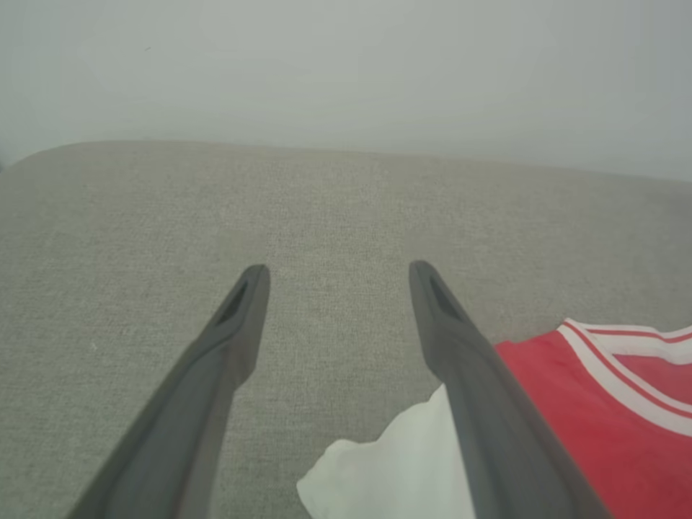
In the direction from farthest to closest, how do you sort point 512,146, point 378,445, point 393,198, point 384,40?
1. point 512,146
2. point 384,40
3. point 393,198
4. point 378,445

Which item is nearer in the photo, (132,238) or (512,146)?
(132,238)

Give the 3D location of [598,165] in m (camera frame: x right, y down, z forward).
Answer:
(0.459, -0.171, 0.614)

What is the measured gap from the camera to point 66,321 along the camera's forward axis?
0.23 metres

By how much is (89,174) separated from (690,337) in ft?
1.75

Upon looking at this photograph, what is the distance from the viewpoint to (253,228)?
29.3 centimetres

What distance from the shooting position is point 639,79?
1.661ft

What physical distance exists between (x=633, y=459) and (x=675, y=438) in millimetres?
35

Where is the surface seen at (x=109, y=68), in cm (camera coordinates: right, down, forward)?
(-33.9, -27.4, 49.3)

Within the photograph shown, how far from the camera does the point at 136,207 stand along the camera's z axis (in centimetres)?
30.6

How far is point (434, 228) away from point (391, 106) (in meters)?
0.31

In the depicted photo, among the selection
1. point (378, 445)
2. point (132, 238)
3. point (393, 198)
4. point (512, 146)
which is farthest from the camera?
point (512, 146)

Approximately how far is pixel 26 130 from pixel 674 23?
3.277 feet

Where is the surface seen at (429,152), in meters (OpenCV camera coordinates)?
(0.141, -0.183, 0.593)

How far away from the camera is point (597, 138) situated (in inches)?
22.77

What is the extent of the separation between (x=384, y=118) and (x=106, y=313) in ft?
1.53

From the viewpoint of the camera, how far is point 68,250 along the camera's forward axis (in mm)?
268

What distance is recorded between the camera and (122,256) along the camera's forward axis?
0.27 meters

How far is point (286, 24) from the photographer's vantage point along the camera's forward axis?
17.99 inches

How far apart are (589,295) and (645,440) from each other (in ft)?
0.37

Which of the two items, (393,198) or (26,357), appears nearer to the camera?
(26,357)

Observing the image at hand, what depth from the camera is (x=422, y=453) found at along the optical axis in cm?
18.7

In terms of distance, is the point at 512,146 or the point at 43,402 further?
the point at 512,146
